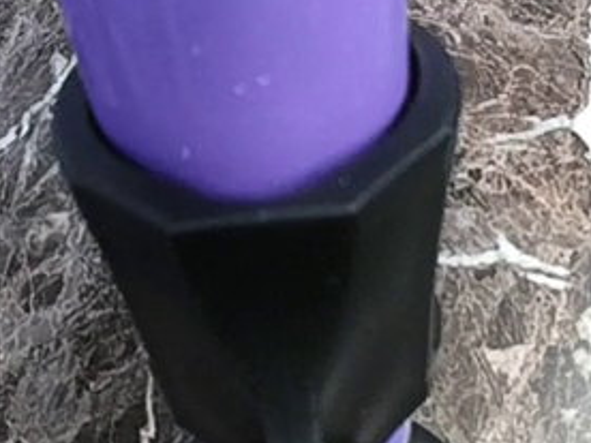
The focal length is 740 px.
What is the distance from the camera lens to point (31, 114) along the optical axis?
0.297m

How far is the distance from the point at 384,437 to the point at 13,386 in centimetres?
20.6

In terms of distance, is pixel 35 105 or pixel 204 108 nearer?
pixel 204 108

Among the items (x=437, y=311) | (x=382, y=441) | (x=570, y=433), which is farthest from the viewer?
(x=437, y=311)

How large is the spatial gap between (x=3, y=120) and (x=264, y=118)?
0.269m

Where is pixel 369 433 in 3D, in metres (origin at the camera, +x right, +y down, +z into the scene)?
(0.008, 0.024, 0.082)

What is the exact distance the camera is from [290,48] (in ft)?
0.186

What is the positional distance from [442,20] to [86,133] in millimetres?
261

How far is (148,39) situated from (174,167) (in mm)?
12

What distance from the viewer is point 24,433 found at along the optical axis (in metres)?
0.247

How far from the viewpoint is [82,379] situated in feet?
0.833

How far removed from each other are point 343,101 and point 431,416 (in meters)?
0.203

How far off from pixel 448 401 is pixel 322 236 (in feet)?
0.654

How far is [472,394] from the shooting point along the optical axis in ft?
0.805

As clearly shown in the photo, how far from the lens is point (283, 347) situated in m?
0.068

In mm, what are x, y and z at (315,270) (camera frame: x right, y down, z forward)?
(2, 4, 64)

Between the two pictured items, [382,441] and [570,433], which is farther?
[570,433]

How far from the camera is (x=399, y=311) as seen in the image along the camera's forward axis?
2.89 inches

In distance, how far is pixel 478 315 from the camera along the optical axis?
256 mm

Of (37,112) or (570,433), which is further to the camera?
(37,112)

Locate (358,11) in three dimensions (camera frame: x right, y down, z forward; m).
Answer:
(0.005, -0.017, 0.058)

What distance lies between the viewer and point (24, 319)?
26.3 cm

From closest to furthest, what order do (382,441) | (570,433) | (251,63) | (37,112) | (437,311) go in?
(251,63)
(382,441)
(570,433)
(437,311)
(37,112)
